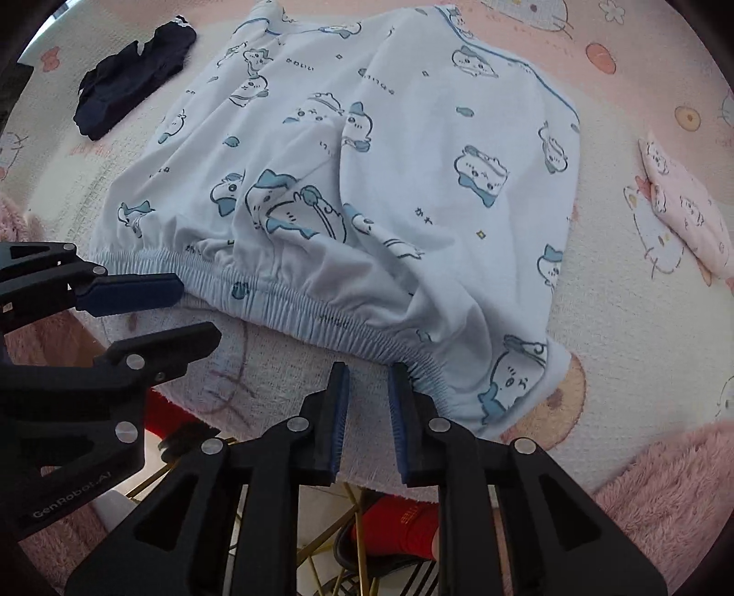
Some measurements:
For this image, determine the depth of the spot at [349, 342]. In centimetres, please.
about 10cm

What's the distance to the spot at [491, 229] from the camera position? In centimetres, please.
about 11cm

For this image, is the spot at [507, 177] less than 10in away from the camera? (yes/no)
yes

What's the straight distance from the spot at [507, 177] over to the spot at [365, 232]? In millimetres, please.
about 82mm

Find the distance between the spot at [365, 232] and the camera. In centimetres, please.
about 10cm

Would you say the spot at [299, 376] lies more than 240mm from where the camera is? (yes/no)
no

